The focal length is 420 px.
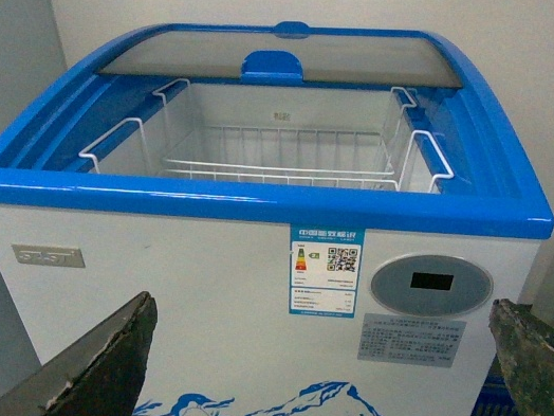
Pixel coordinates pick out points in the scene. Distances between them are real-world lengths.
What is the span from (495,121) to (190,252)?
34.1 cm

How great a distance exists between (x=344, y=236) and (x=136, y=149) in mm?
377

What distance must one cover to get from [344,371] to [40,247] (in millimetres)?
332

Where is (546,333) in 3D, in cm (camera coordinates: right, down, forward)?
(5.4, 2.5, 8.2)

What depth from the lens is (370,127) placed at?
2.761 feet

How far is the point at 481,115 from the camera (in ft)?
1.517

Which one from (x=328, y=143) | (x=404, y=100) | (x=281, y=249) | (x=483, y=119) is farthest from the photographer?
(x=328, y=143)

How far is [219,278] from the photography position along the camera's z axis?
0.399 meters

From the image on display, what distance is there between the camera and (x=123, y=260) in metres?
0.408

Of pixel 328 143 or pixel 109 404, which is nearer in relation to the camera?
pixel 109 404

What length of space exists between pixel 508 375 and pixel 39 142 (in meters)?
0.482

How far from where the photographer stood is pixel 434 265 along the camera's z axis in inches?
14.20

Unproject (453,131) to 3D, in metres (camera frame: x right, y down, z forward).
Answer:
(0.202, -0.087, 0.482)

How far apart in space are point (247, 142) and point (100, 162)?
414 mm

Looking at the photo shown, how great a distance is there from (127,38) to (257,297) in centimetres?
51.0

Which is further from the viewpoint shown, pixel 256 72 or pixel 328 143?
pixel 328 143

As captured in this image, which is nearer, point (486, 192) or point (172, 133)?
point (486, 192)

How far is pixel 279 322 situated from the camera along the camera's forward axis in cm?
41.5

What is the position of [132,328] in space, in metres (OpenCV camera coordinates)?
(-0.029, 0.024, 0.085)

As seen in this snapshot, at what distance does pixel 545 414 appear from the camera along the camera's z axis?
79 mm

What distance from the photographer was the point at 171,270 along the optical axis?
403mm

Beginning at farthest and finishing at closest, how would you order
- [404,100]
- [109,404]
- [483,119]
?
[404,100], [483,119], [109,404]

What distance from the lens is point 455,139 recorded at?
0.469 m
